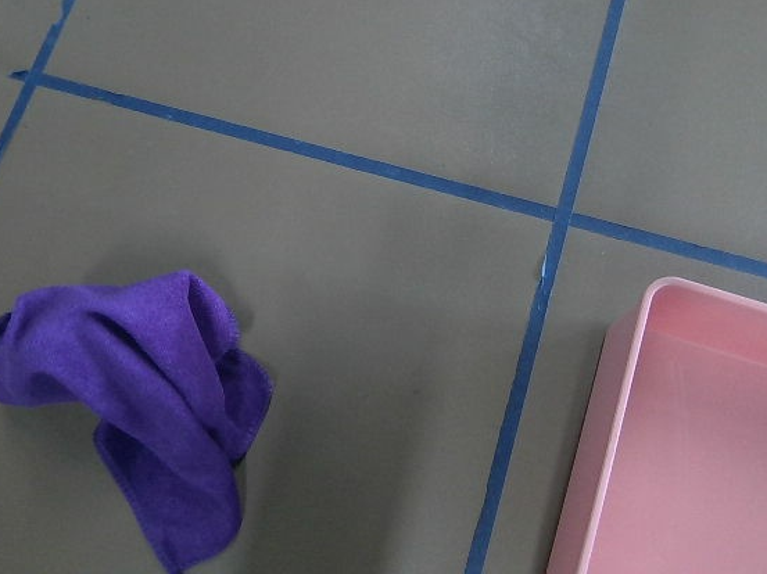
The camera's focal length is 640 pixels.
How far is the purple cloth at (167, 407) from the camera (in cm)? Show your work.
True size ≈ 15.7 cm
Endpoints: (49, 287), (236, 478)
Size in the image = √((236 - 49)² + (478 - 287)²) = 267 px
Depth = focal length · true size / size in the image = 640 · 15.7 / 267 = 37.6 cm
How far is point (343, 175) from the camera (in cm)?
45.1
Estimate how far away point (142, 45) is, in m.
0.48
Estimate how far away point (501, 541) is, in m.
0.39
